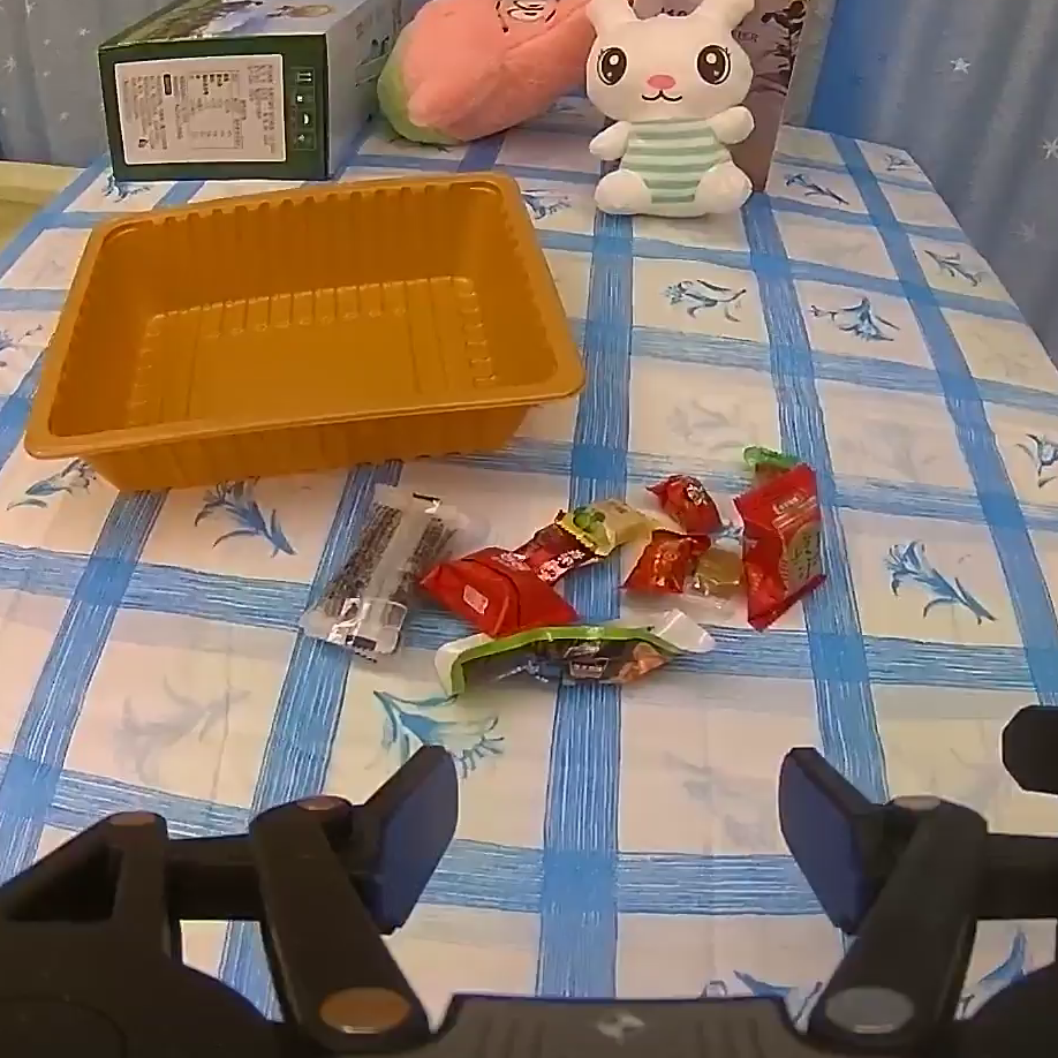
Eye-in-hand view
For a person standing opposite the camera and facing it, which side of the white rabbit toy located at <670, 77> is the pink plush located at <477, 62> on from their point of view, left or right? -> right
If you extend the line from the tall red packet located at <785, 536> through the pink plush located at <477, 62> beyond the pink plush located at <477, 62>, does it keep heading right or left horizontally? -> left
